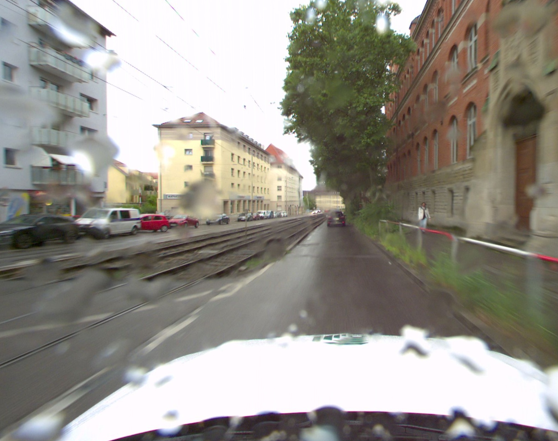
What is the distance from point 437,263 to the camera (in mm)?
5794

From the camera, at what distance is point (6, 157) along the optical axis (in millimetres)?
25354

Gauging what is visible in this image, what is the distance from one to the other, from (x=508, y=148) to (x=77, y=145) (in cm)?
2923

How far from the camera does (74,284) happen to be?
811cm

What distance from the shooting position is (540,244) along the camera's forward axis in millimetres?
7285

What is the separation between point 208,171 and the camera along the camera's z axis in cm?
5940

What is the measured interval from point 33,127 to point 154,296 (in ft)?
83.1

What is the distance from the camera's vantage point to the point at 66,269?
10863 millimetres

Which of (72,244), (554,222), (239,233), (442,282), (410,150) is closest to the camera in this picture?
(442,282)

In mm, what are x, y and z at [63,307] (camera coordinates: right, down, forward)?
(-3427, 1394, 6238)

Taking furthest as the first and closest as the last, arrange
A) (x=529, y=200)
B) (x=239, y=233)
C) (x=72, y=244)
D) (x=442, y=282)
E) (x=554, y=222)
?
(x=239, y=233) > (x=72, y=244) > (x=529, y=200) > (x=554, y=222) > (x=442, y=282)

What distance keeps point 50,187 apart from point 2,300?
24088 millimetres

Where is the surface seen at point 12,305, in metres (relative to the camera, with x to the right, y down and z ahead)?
(-4.33, 1.39, 6.50)

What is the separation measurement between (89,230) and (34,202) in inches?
321

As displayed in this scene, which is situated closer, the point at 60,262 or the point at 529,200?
the point at 529,200

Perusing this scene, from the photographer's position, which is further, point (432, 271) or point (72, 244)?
point (72, 244)

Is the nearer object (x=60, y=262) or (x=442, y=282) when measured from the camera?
(x=442, y=282)

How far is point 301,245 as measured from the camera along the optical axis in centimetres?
1480

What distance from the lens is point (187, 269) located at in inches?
415

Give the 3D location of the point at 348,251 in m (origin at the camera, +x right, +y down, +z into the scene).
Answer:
(2.65, 1.14, 12.16)

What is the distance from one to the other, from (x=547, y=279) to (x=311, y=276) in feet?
16.1

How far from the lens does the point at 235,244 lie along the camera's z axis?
1719 centimetres

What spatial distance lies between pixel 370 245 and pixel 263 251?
456cm
